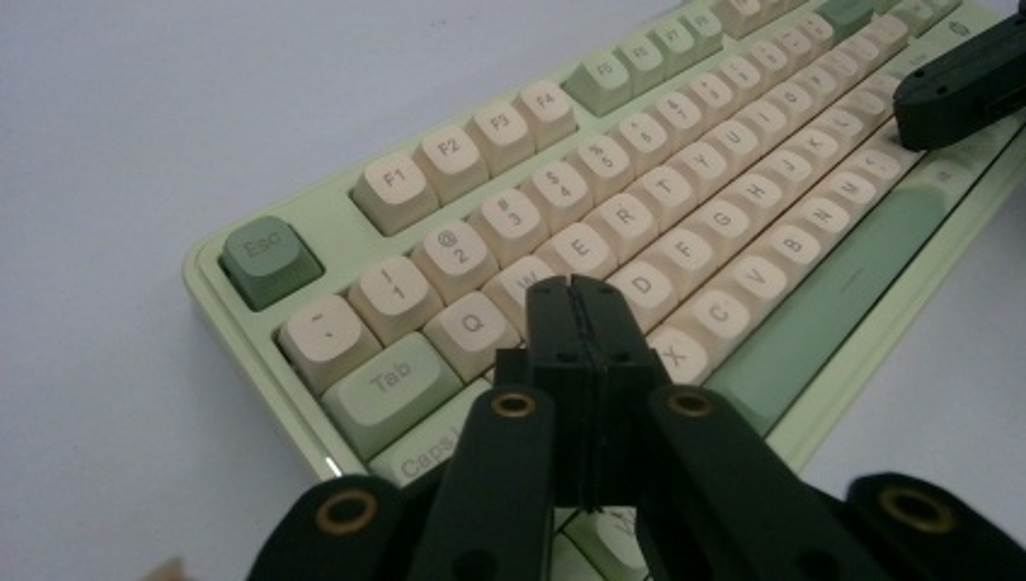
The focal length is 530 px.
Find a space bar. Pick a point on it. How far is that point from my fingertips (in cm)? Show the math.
Where the fingertips would meet: at (558, 325), depth ≈ 11.4 cm
Space bar: at (770, 369), depth ≈ 13.2 cm
Ahead = object depth - fingertip depth = 13.2 - 11.4 = 1.8 cm
Right of the fingertips ≈ 5.5 cm
Down from the fingertips ≈ 1.2 cm
Total distance = √(ahead² + right² + down²) = √(1.8² + 5.5² + 1.2²) = 5.9 cm
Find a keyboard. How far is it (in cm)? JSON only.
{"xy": [693, 173], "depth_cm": 16.5}
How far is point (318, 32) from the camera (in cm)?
23.9
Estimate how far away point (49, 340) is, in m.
0.148
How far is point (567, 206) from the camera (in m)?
0.149
